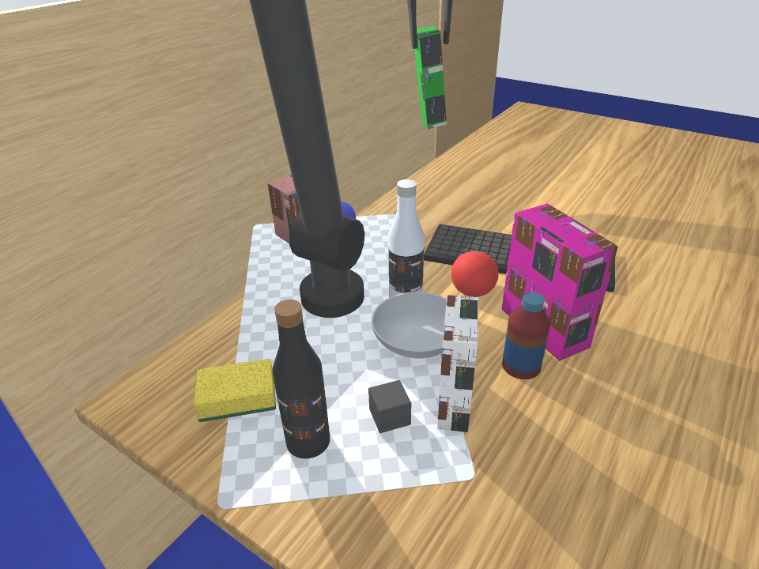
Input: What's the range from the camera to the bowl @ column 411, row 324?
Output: Somewhere near 94.2 centimeters.
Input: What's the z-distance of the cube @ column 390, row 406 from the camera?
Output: 74.2 centimeters from the camera.
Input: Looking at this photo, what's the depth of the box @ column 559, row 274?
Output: Looks like 80.9 centimeters.
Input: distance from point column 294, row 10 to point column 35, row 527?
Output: Estimated: 172.9 centimeters.
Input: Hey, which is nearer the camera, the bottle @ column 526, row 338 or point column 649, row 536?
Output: Point column 649, row 536 is closer to the camera.
